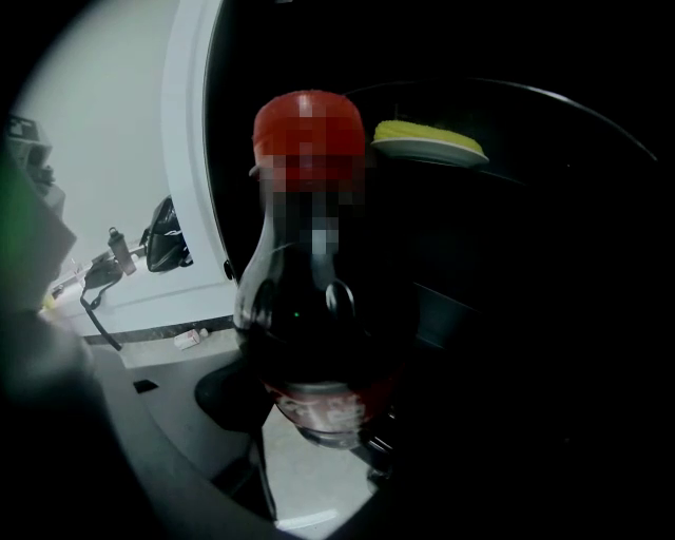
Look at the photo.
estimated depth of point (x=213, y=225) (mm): 467
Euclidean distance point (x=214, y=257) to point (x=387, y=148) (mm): 660
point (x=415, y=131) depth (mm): 162
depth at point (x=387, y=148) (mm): 188
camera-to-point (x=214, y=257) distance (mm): 528
